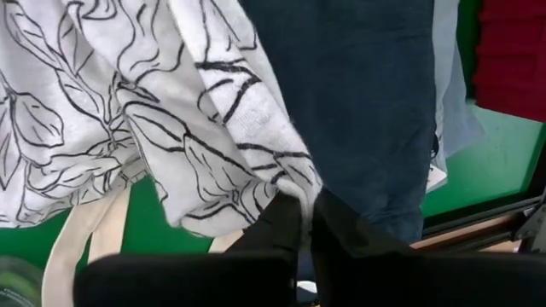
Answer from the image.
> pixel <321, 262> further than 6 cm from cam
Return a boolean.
True
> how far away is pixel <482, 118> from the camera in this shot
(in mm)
The camera sees pixel <482, 118> at a depth of 347 mm.
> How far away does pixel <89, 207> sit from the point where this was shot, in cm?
Seen from the camera, pixel <89, 207> lies at a depth of 21.6 cm.
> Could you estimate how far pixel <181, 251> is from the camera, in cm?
The distance between the lens and pixel <181, 251> is 26.9 cm.
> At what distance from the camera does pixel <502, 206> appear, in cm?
The distance from the camera to pixel <502, 206> is 40.8 cm.
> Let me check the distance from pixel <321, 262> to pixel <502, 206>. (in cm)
The estimated distance from pixel <502, 206> to pixel <321, 262> is 46.9 cm.
